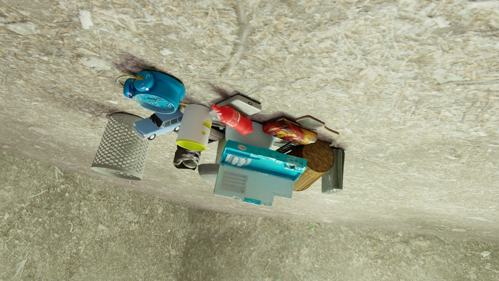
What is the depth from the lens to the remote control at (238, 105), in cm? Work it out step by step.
Edge pixels: (209, 110), (261, 106)
Actual size across the view ≈ 13.1 cm
Apparent size = √((261 − 209)² + (110 − 106)²) = 52 px
Focal length ≈ 360 px
Depth = focal length × actual size / apparent size = 360 × 13.1 / 52 = 90.7 cm
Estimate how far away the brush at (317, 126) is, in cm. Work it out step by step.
Edge pixels: (296, 118), (338, 135)
Actual size across the view ≈ 11.9 cm
Apparent size = √((338 − 296)² + (135 − 118)²) = 45 px
Depth = focal length × actual size / apparent size = 360 × 11.9 / 45 = 95.2 cm
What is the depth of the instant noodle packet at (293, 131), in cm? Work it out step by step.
Edge pixels: (264, 122), (315, 141)
Actual size across the view ≈ 14.7 cm
Apparent size = √((315 − 264)² + (141 − 122)²) = 54 px
Depth = focal length × actual size / apparent size = 360 × 14.7 / 54 = 98.0 cm
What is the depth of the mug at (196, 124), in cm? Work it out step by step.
Edge pixels: (201, 104), (190, 149)
Actual size across the view ≈ 12.5 cm
Apparent size = √((201 − 190)² + (149 − 104)²) = 46 px
Depth = focal length × actual size / apparent size = 360 × 12.5 / 46 = 97.8 cm
